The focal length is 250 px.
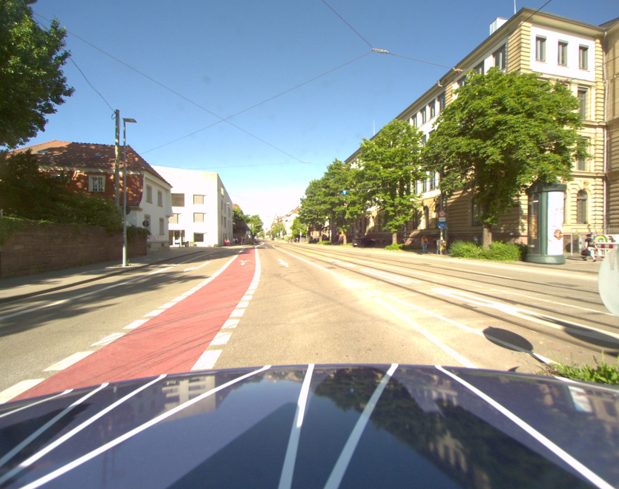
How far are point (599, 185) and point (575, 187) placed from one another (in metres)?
2.70

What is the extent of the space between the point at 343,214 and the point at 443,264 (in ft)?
99.3

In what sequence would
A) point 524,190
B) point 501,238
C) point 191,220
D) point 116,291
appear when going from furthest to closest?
1. point 191,220
2. point 501,238
3. point 524,190
4. point 116,291

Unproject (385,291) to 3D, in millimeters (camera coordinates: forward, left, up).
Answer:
(7509, -2316, -1436)

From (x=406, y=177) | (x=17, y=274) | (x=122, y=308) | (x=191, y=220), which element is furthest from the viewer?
(x=191, y=220)

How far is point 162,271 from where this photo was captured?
45.4 feet

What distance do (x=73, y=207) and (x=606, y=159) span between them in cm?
4246

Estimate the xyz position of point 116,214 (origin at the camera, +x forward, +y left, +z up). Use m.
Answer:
(17.24, 13.39, 2.06)

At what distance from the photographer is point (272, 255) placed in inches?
890

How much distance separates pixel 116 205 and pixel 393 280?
2199 cm

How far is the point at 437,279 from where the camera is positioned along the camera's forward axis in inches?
365

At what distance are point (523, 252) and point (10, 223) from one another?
25957 mm

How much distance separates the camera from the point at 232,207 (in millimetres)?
70556

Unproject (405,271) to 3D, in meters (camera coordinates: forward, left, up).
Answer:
(11.50, -4.52, -1.28)

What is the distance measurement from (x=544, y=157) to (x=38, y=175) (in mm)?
27464

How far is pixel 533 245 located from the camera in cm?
1395

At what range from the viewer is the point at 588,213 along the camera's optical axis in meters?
21.7

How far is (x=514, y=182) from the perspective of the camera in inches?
607

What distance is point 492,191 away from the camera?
53.3 ft

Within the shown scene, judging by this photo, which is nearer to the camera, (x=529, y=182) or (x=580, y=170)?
(x=529, y=182)

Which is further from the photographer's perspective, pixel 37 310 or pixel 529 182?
pixel 529 182

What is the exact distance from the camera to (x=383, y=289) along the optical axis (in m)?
7.74

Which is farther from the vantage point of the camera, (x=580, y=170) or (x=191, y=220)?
(x=191, y=220)
